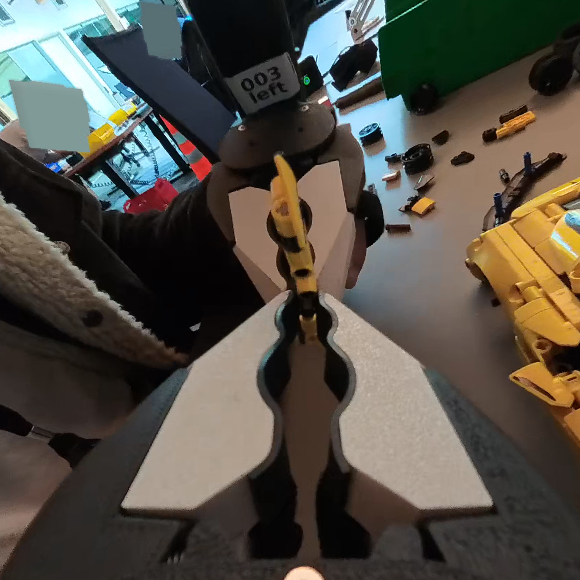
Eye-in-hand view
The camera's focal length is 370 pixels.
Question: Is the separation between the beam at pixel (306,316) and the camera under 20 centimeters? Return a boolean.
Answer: True

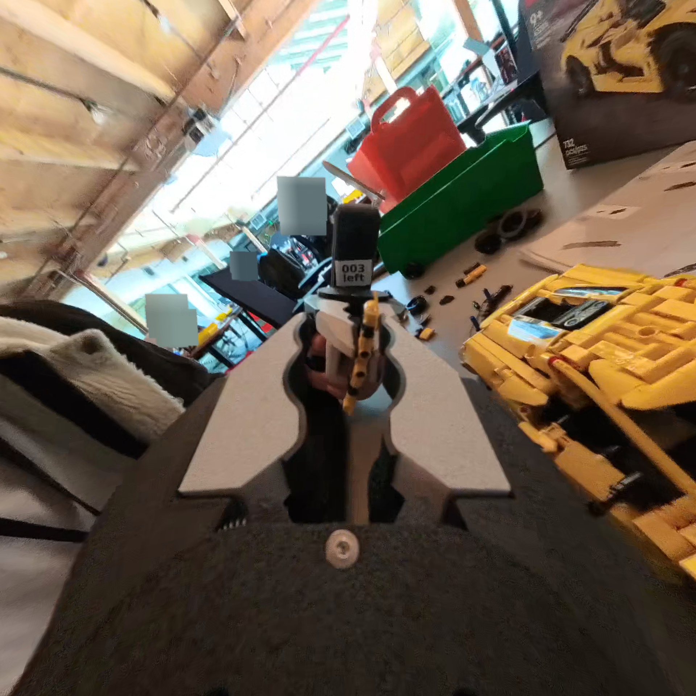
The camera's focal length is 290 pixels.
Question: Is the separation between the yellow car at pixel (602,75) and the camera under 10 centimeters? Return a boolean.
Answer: False

